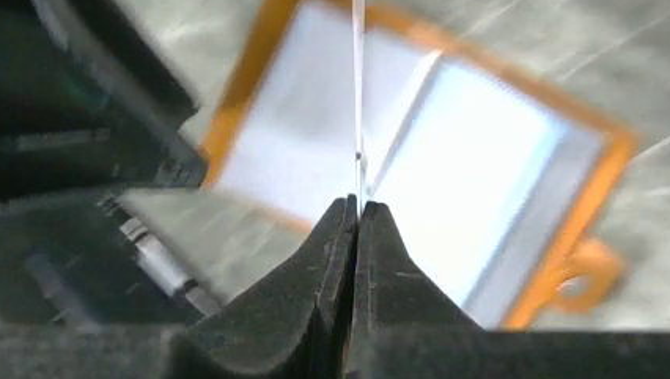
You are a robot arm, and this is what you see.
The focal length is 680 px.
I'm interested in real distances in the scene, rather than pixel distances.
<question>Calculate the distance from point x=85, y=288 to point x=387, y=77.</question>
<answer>That's roughly 8.6 inches.</answer>
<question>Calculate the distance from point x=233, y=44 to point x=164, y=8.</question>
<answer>That's roughly 1.8 inches.</answer>
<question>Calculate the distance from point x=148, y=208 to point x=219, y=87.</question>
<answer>That's roughly 3.1 inches.</answer>
